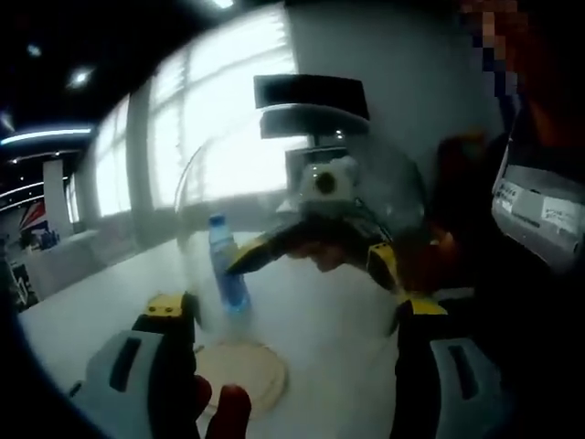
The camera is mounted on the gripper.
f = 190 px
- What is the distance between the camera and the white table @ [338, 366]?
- around 21 cm
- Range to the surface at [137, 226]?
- around 188 cm
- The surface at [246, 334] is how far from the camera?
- around 30 cm
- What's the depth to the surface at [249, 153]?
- around 134 cm
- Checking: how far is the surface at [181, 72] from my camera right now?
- around 139 cm
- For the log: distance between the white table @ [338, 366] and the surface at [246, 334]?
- around 18 cm
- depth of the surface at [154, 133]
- around 159 cm
